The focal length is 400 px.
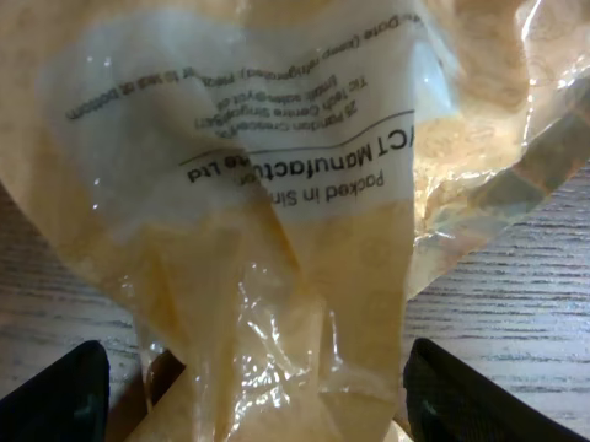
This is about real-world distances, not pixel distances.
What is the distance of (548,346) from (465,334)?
2.4cm

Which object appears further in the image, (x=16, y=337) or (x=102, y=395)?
(x=16, y=337)

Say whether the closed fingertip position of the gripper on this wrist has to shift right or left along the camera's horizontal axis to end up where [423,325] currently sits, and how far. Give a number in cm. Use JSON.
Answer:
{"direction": "right", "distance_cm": 4.1}

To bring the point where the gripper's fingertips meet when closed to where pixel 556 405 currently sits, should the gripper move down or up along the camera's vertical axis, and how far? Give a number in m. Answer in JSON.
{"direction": "down", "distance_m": 0.020}

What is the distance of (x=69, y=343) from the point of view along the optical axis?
4.38 inches

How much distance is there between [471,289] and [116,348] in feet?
0.325

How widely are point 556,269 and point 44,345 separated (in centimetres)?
14.1

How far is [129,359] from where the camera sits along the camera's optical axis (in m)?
0.113

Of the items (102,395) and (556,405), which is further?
(556,405)

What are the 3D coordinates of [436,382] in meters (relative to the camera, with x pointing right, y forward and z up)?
(0.029, 0.083, -0.033)

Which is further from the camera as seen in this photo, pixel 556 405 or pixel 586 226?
pixel 556 405

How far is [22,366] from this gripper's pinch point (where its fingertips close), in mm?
79

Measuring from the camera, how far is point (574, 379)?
118mm

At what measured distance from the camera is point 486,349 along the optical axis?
0.372ft

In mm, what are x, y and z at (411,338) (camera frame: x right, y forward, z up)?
(32, 112, -32)

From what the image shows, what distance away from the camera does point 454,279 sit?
0.108 metres

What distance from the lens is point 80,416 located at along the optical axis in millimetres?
77

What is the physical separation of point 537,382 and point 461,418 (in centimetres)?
5.9

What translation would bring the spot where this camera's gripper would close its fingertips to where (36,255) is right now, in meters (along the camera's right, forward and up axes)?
(-0.062, 0.007, 0.025)

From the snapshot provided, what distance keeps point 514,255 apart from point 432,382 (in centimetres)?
4.2

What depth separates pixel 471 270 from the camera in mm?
106

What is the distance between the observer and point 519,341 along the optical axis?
0.369 feet

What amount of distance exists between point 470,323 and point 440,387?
0.034m

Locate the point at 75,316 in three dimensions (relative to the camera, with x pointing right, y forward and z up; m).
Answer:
(-0.062, 0.108, -0.027)

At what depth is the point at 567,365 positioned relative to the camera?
0.116m
